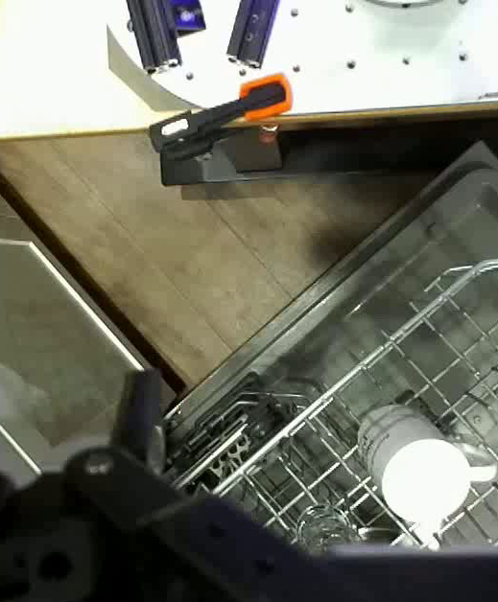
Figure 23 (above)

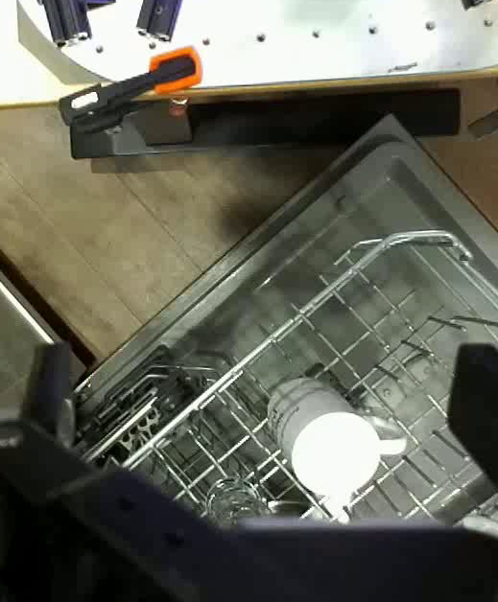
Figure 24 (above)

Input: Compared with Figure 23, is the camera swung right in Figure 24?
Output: yes
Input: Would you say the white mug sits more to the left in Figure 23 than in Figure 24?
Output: no
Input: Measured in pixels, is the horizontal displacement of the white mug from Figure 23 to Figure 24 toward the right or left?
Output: left
